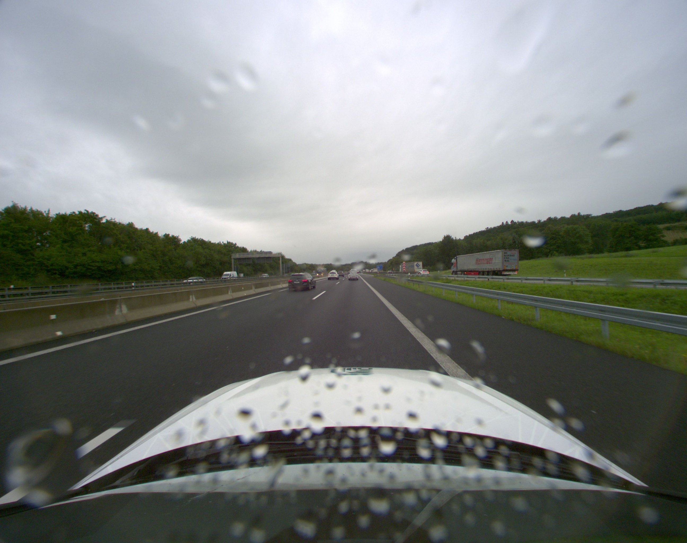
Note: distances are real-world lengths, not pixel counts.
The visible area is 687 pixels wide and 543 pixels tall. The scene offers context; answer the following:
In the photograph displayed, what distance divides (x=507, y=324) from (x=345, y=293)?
37.3 ft

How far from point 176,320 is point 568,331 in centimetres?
1107

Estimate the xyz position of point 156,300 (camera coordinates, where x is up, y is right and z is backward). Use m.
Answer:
(-1.12, -7.13, -9.56)

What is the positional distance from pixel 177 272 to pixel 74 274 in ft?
70.3

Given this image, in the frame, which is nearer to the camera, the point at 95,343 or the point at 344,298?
the point at 95,343

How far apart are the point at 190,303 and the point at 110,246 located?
49.1 meters

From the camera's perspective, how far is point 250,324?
7609 millimetres

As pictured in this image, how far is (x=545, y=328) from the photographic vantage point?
6.57m

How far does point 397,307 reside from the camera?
10841 mm

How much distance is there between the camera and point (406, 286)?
2419 cm

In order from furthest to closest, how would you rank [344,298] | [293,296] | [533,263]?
1. [533,263]
2. [293,296]
3. [344,298]

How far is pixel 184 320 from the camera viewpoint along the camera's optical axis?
861cm

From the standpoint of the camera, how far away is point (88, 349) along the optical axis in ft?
17.6

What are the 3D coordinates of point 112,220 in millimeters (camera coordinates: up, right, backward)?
(10083, -48587, -52915)

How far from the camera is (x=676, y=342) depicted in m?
5.23

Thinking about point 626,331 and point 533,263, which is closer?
point 626,331

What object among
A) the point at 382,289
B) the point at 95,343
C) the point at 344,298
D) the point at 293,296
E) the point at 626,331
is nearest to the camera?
the point at 95,343

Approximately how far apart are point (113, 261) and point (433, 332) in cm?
5797

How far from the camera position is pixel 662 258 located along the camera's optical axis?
30851mm

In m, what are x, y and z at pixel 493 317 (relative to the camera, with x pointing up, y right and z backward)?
(-1.49, 4.61, -8.15)

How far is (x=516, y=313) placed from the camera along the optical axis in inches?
322

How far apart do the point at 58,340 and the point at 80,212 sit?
188 feet

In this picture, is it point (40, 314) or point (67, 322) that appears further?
point (67, 322)
